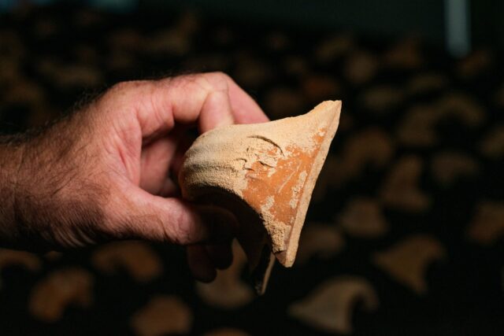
estimated depth of the blurred pottery fragment seen at (411, 260) (meters) ... 0.865
point-to-point distance the terracotta fragment seen at (262, 178)–the blurred pottery fragment seen at (411, 260) (meters) ... 0.379
width (the terracotta fragment seen at (262, 178)) (meters) ... 0.079
the blurred pottery fragment seen at (411, 260) grasp width (meters) ... 0.064
